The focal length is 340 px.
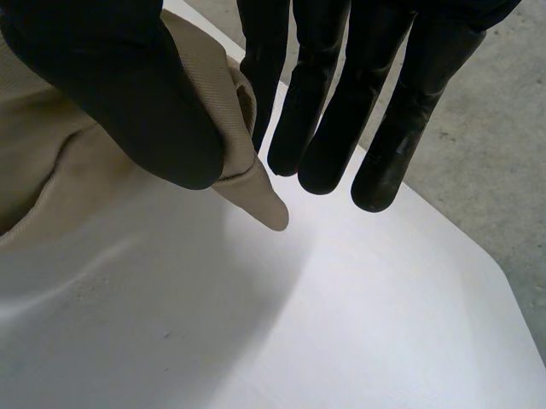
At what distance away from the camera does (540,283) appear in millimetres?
606

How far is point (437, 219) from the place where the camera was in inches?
22.73

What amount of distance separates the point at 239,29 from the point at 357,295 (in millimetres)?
582

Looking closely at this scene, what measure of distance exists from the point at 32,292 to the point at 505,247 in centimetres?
70.8

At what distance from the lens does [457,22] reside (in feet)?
0.30

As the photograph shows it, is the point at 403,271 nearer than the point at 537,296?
Yes

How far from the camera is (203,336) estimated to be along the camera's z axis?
0.17m

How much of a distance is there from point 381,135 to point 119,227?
145 millimetres

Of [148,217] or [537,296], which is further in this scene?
[537,296]

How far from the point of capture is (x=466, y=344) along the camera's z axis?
0.32 m

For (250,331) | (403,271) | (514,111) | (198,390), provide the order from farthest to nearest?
(514,111) > (403,271) > (250,331) > (198,390)

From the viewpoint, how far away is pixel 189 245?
0.672ft

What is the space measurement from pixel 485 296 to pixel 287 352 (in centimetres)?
37.6

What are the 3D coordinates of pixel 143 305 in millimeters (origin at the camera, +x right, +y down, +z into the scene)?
(-61, 50, 161)

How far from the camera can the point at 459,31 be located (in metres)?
0.09

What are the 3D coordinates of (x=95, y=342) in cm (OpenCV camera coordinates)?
(-7.2, 5.8, 13.7)

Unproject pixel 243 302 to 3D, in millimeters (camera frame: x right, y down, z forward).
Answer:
(-16, 60, 198)

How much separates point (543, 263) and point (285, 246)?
1.919ft

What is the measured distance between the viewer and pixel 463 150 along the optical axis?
0.58 m

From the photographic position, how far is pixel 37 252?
0.495 feet

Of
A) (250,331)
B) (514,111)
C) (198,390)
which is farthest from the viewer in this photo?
(514,111)

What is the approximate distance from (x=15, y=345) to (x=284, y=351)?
0.13m

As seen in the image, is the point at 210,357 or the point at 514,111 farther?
the point at 514,111
